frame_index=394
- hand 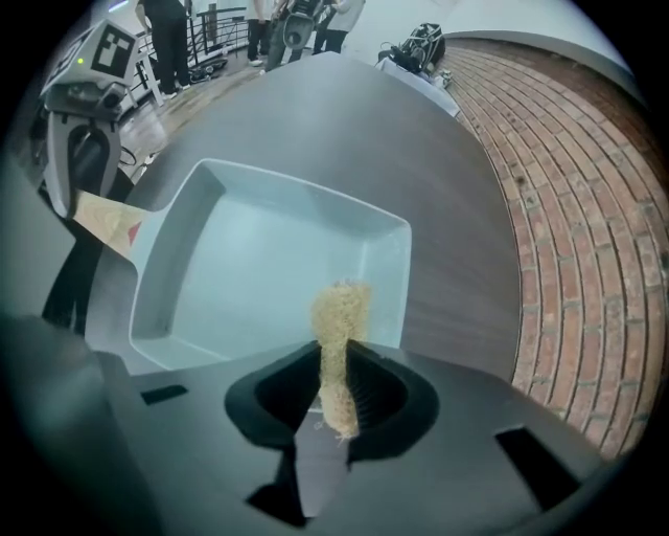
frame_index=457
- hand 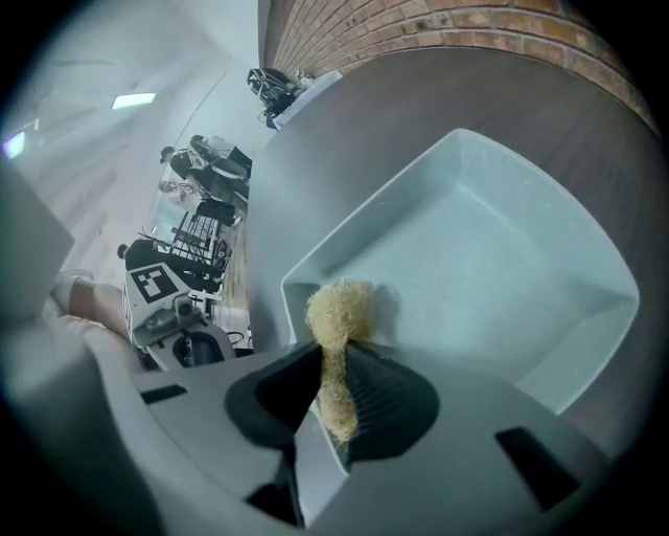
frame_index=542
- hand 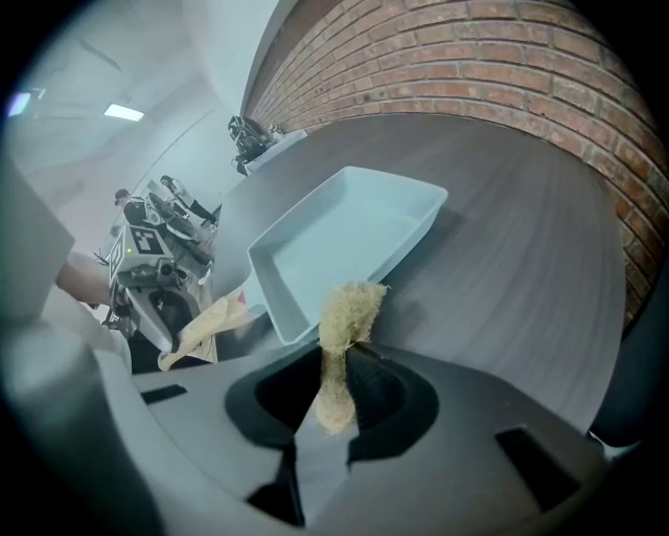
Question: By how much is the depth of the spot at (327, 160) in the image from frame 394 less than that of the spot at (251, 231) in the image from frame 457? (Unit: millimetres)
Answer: 147 mm

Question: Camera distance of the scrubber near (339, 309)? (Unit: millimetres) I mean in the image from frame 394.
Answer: approximately 107 mm

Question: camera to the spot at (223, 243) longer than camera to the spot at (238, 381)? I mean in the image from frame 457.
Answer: yes

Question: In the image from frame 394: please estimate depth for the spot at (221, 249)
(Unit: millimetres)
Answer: approximately 123 mm

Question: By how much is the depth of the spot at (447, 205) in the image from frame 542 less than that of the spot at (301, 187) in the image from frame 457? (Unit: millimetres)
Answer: 88 mm

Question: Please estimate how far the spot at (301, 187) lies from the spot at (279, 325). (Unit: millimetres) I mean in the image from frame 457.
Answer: approximately 216 mm

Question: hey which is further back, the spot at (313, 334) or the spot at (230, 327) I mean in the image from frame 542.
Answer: the spot at (230, 327)

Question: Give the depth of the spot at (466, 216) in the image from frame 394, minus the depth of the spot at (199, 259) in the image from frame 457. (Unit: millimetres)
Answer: -2431 mm

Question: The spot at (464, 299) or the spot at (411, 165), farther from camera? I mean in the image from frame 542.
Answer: the spot at (411, 165)

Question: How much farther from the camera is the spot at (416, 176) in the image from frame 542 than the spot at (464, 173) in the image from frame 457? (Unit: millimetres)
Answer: 115 mm

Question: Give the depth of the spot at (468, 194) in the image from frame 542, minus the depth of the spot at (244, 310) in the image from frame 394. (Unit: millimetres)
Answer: 38 mm

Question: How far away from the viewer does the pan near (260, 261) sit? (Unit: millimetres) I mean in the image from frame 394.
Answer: approximately 131 mm

